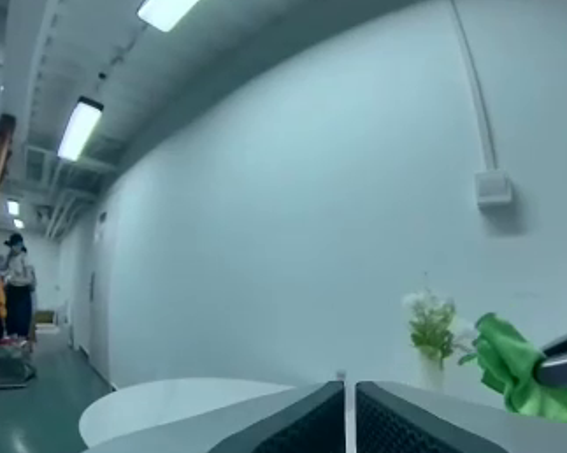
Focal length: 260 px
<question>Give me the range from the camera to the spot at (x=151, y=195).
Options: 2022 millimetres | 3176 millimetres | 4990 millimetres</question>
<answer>2022 millimetres</answer>
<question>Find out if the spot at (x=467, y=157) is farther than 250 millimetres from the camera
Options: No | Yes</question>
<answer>Yes</answer>
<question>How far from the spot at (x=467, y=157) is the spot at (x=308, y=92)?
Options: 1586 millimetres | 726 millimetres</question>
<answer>726 millimetres</answer>
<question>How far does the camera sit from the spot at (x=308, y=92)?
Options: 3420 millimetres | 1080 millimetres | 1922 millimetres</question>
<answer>1080 millimetres</answer>
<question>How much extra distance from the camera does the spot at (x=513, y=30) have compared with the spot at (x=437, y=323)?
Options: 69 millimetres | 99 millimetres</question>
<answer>99 millimetres</answer>
